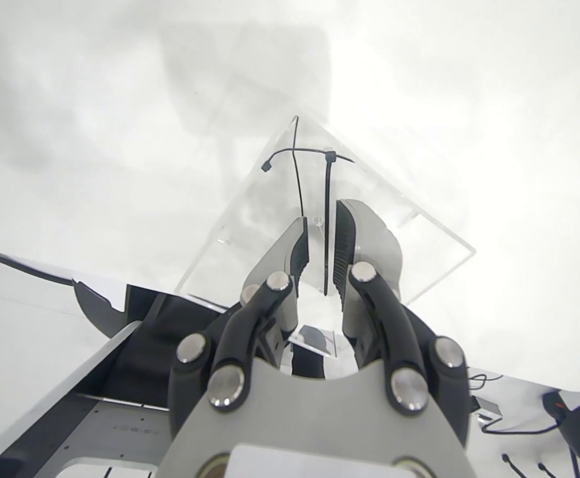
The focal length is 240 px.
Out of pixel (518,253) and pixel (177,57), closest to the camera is pixel (177,57).
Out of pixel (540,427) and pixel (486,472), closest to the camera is pixel (540,427).
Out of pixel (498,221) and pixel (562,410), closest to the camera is pixel (498,221).
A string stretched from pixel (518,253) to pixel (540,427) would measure 260 centimeters.
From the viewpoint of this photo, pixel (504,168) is 11 centimeters away.
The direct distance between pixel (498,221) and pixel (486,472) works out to 331 centimeters.
